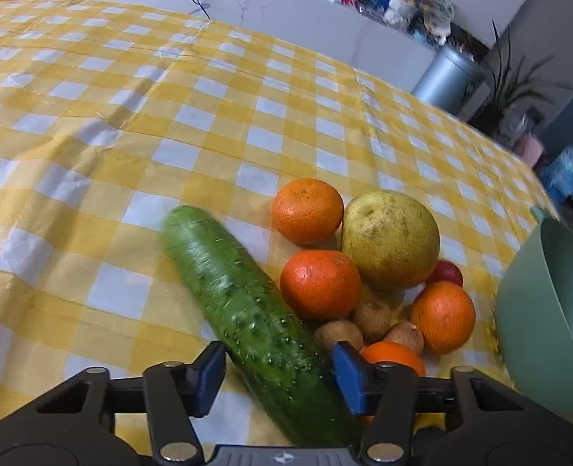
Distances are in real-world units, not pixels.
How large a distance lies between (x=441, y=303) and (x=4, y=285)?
250mm

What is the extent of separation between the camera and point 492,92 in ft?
5.687

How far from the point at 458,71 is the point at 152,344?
1633mm

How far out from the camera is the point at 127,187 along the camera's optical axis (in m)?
0.212

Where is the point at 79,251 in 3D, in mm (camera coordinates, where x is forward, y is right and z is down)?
(173, -116, 8)

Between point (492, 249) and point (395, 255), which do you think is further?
point (492, 249)

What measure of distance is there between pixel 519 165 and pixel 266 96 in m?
0.534

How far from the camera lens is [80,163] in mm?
208

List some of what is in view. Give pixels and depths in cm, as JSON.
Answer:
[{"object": "bumpy green cucumber", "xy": [253, 309], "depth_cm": 14.4}]

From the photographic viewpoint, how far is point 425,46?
148.0 cm

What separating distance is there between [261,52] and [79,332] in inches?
15.50

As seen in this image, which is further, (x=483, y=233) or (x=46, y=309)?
(x=483, y=233)

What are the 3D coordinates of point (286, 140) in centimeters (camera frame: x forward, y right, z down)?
(30.5, 0.0, -8.2)

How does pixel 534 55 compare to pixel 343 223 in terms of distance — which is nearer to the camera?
pixel 343 223

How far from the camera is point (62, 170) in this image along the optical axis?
7.77 inches

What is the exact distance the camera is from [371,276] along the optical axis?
0.206 m

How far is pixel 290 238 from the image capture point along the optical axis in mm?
221

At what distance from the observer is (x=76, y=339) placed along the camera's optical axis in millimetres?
145
